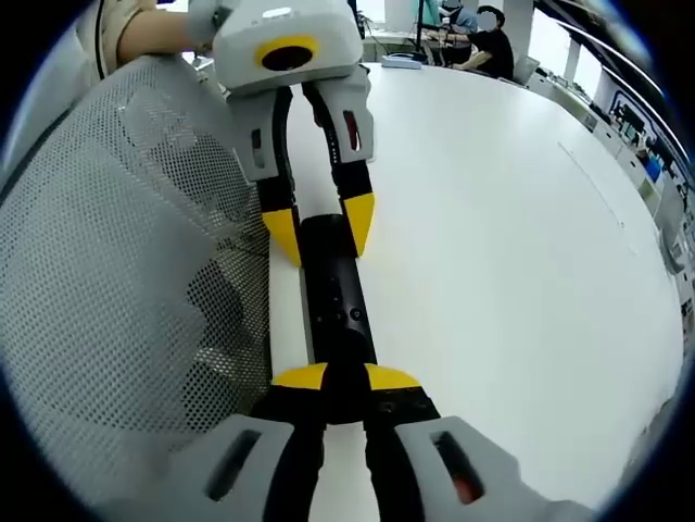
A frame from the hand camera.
<question>What's the range from the camera to point x=405, y=211? Use millimetres.</question>
<answer>198</answer>
<question>Which of these two is further from the camera: point x=239, y=150, point x=416, y=224?</question>
<answer>point x=416, y=224</answer>
<question>Depth estimate for point x=333, y=128, please. Use millimetres.</question>
<answer>129</answer>
<question>Give an estimate of the distance between point x=505, y=199 and point x=416, y=224. Use millimetres.</question>
<answer>121</answer>
<question>How far away does point x=492, y=376 sit from the point where this was shot? Use millimetres.</question>
<answer>123</answer>
<question>Depth estimate for point x=470, y=408, please. Use millimetres.</question>
<answer>115</answer>
<question>Range to point x=505, y=199? Use millimetres.</question>
<answer>201</answer>
